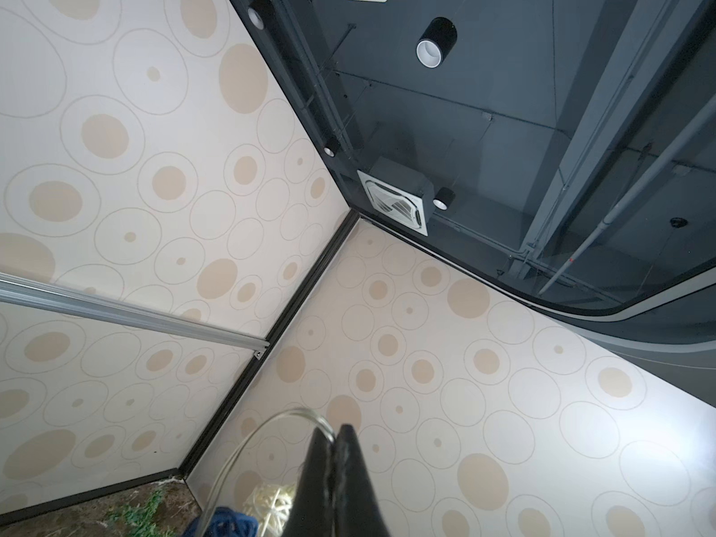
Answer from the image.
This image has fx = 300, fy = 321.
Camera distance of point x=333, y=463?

3.0 in

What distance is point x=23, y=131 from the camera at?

13.4 in

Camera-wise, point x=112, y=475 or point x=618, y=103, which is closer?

point x=112, y=475

